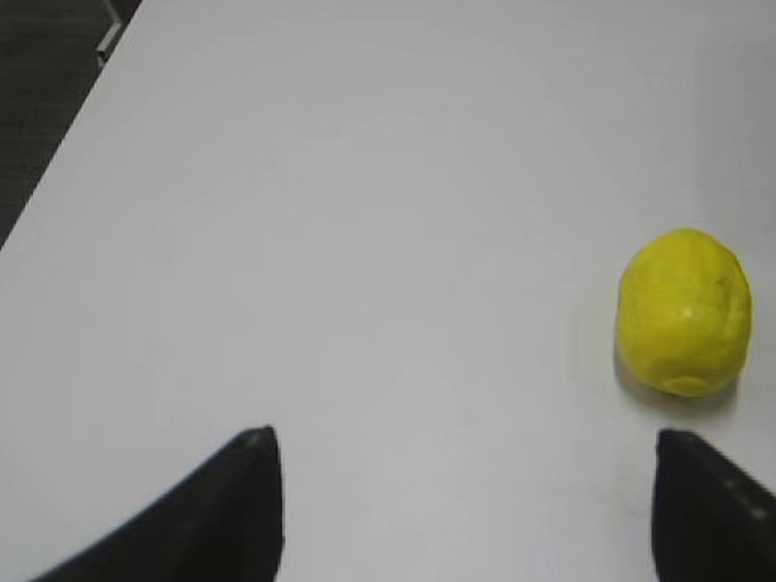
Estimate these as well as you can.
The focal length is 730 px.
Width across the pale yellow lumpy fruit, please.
~6.2 cm
